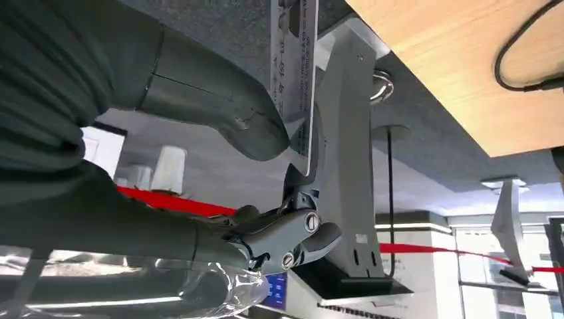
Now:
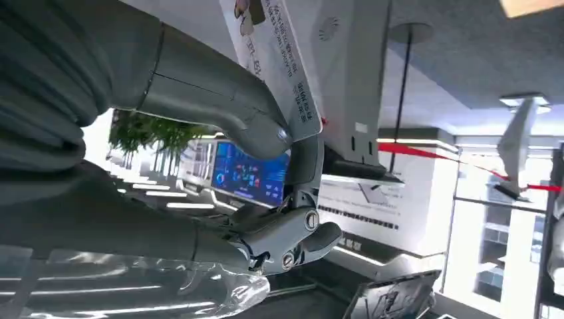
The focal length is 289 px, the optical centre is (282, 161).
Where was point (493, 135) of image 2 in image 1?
[483, 214]
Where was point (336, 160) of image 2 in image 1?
[341, 279]
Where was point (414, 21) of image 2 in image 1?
[391, 124]
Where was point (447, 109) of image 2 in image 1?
[434, 194]
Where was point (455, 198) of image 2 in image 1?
[460, 283]
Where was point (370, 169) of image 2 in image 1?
[377, 283]
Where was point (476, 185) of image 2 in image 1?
[479, 267]
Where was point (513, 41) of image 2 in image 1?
hidden
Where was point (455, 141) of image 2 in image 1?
[448, 222]
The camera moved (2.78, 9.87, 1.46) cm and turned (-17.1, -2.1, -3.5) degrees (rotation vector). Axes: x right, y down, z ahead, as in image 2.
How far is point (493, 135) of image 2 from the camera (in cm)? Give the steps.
In image 1: (483, 214)
Lens distortion: small
Corrected for the turn = (483, 214) rotated by (17.1, 2.1, 3.5) degrees = (495, 140)
Shift in y = 140 - 135 = 5 px, too small to triangulate
Depth by eye ≈ 462.0 cm
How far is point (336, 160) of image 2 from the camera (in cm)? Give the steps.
In image 1: (341, 279)
Lens distortion: small
Corrected for the turn = (341, 279) rotated by (17.1, 2.1, 3.5) degrees = (343, 191)
Shift in y = 191 - 160 = 31 px
Pixels from centre = 191 - 161 = 30 px
Depth = (focal length · move down - pixels from centre · move ahead) / shift = (289 · 9.87 - 30 · 1.46) / 31 = (2852.43 - 43.8) / 31 = 2808.63 / 31 = 90.6 cm
